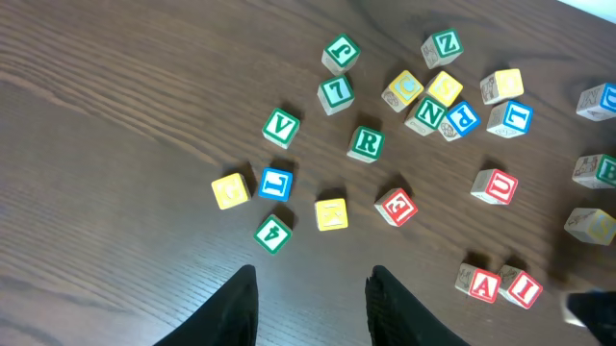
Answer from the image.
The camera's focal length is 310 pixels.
Question: If the photo is rotated 90 degrees clockwise, which ends up farther right: the yellow cube at (330, 208) or the animal-picture cube at (405, 87)?
Answer: the animal-picture cube

Question: Assuming x increases rightward, does the animal-picture cube at (405, 87) have a smaller x-coordinate than the image's centre pixel?
Answer: no

Question: If the gripper ignored the item closer to the image's top edge, which of the yellow cube at (330, 208) or the animal-picture cube at (405, 87) would it pick?
Answer: the yellow cube

